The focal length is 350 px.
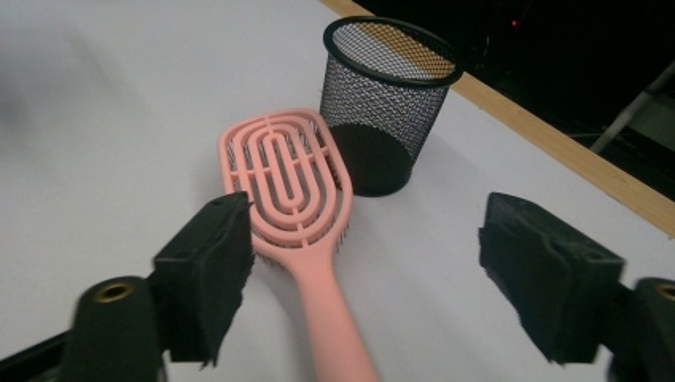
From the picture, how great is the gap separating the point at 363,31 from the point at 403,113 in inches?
2.94

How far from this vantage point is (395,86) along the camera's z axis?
18.9 cm

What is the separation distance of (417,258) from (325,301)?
0.082 meters

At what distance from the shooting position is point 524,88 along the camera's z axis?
65.96 inches

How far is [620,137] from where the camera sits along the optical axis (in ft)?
5.127

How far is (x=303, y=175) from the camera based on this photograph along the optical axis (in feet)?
0.738

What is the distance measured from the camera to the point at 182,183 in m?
0.240

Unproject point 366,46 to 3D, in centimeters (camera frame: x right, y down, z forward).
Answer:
(2.1, -10.2, 24.3)

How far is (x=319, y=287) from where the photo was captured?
0.179 metres

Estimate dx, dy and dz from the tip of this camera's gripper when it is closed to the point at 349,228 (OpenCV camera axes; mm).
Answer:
(0, 19, 124)

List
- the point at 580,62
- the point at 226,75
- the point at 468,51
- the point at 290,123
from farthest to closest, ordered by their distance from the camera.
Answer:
the point at 468,51 → the point at 580,62 → the point at 226,75 → the point at 290,123

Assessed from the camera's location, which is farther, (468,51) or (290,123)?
(468,51)

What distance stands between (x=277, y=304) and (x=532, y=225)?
0.489 feet

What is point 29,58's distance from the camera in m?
0.308

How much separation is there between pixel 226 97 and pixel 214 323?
28.0cm

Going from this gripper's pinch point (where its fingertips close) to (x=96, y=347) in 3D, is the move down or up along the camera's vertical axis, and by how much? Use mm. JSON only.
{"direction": "down", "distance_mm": 16}

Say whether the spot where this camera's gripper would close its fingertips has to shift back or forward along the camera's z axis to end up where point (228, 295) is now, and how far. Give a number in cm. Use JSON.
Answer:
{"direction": "back", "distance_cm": 3.5}

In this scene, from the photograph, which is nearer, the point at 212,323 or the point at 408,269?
the point at 212,323

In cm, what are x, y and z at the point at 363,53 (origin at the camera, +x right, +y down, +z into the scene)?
(1.9, -9.7, 24.4)

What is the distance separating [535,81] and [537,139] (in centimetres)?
147.7

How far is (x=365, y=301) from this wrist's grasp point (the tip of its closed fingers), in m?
0.107

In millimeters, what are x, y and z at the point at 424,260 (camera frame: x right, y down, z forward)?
(58, 46, 229)

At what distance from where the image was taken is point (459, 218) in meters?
0.260

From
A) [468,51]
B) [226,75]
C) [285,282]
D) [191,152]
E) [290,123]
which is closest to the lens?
[285,282]

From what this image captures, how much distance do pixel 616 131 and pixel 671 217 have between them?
4.139 feet

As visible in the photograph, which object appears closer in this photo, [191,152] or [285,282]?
[285,282]

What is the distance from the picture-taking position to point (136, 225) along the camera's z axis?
21.2cm
